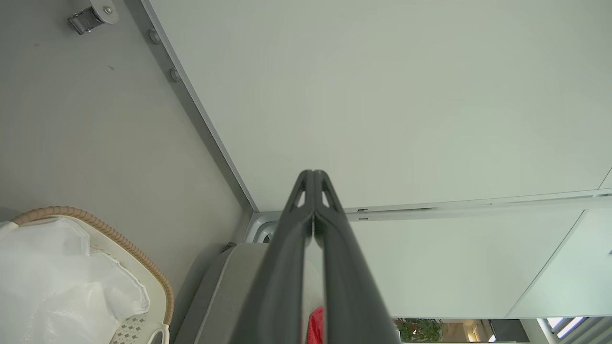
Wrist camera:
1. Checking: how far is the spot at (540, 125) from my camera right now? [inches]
The spot at (540, 125) is at a depth of 21.9 in.
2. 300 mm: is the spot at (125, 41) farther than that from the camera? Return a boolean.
True
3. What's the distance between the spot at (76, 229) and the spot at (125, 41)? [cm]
The segment joining the spot at (76, 229) and the spot at (125, 41) has a length of 45.4 cm.
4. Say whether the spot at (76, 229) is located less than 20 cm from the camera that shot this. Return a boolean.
False
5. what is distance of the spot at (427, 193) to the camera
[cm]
In camera coordinates, the spot at (427, 193) has a depth of 74.7 cm.
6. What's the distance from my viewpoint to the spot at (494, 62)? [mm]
The spot at (494, 62) has a depth from the camera of 488 mm.
